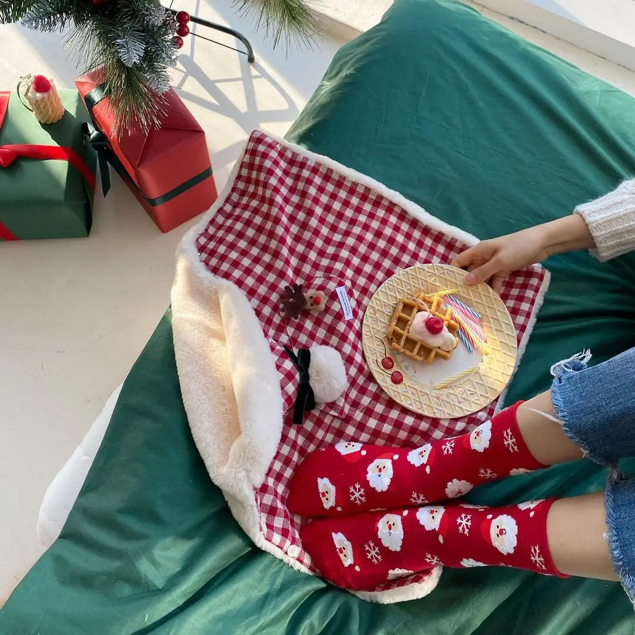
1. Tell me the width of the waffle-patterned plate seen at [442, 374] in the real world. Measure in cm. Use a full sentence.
The span of the waffle-patterned plate seen at [442, 374] from edge to edge is 20.8cm.
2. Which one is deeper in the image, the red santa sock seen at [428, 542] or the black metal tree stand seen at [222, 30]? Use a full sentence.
Between the red santa sock seen at [428, 542] and the black metal tree stand seen at [222, 30], the one that lies farther from the camera is the black metal tree stand.
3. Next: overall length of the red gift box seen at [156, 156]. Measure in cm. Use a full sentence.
Along its longest axis, the red gift box seen at [156, 156] measures 27.0cm.
